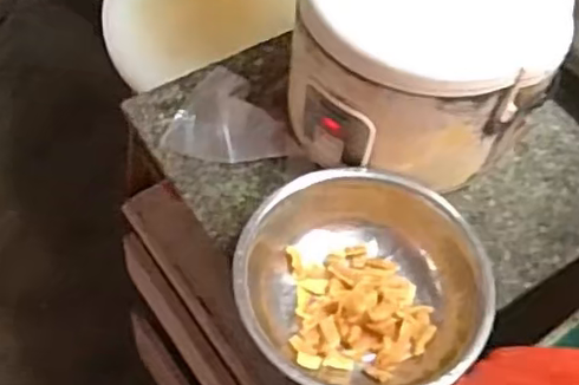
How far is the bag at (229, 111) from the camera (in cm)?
85.3
